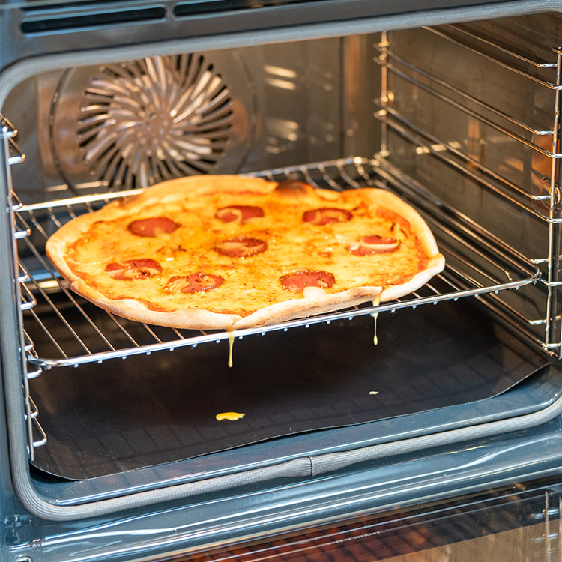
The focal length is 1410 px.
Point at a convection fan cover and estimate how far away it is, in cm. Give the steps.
Pixel: (151, 121)
Endpoints: (51, 136), (252, 104)
Size in pixels = √((252 − 51)² + (136 − 104)²) = 204 px
Actual size ≈ 19.8 cm
Distance = focal length × actual size ÷ size in pixels = 1410 × 19.8 ÷ 204 = 136.9 cm
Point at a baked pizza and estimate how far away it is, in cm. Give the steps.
Pixel: (244, 253)
Endpoints: (49, 256), (436, 247)
Size in pixels = √((436 − 49)² + (256 − 247)²) = 387 px
Actual size ≈ 35.5 cm
Distance = focal length × actual size ÷ size in pixels = 1410 × 35.5 ÷ 387 = 129.3 cm
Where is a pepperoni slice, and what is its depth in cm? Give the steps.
Pixel: (194, 282)
Endpoints: (165, 285), (223, 279)
Size in pixels = √((223 − 165)² + (285 − 279)²) = 58 px
Actual size ≈ 5.1 cm
Distance = focal length × actual size ÷ size in pixels = 1410 × 5.1 ÷ 58 = 124.0 cm
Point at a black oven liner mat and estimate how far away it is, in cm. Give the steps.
Pixel: (270, 386)
Endpoints: (46, 427), (540, 356)
Size in pixels = √((540 − 46)² + (427 − 356)²) = 499 px
Actual size ≈ 43.1 cm
Distance = focal length × actual size ÷ size in pixels = 1410 × 43.1 ÷ 499 = 121.8 cm
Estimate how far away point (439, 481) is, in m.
1.133
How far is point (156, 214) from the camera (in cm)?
135.9
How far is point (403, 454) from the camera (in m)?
1.141
